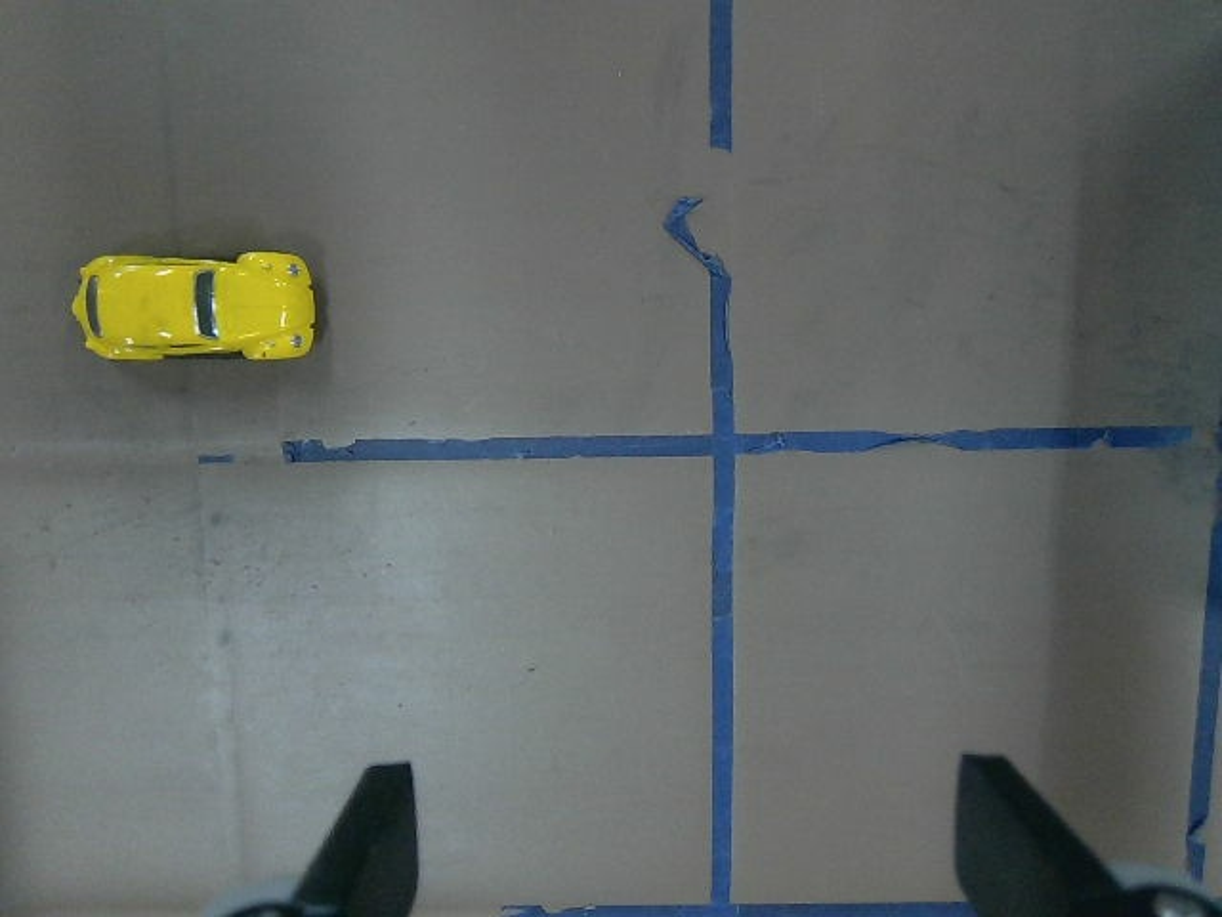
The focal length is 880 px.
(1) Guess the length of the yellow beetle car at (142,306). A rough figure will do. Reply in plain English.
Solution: The true length of the yellow beetle car at (142,306), not its pixel size, is 10 cm.
